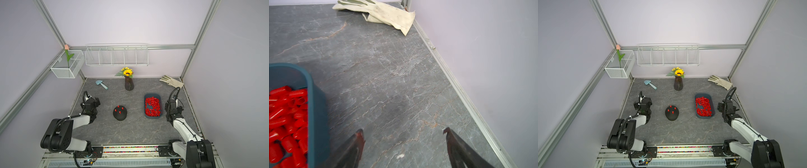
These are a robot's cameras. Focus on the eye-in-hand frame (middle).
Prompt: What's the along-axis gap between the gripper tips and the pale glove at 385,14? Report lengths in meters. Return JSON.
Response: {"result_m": 0.304}

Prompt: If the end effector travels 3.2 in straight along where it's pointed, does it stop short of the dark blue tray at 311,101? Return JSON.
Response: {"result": false}

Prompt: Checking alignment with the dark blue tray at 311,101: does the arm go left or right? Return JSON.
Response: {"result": "left"}

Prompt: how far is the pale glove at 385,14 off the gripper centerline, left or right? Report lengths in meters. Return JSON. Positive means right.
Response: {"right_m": -0.065}

